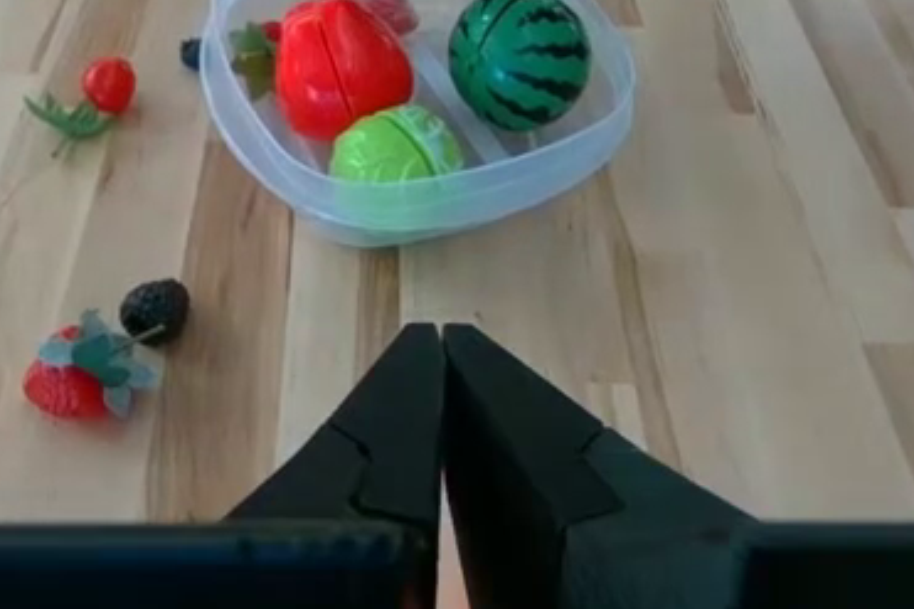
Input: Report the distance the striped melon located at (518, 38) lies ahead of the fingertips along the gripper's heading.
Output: That'd be 9.1 in.
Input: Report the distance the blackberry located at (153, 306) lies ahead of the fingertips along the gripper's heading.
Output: That'd be 6.7 in.
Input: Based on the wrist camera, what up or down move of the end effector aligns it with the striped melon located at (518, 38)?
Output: Should be 0.7 in up.
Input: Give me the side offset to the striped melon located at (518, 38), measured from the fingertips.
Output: Maybe 1.7 in right.
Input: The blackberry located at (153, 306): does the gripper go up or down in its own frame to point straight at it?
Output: It's down.
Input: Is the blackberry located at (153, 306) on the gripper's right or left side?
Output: Left, that's it.
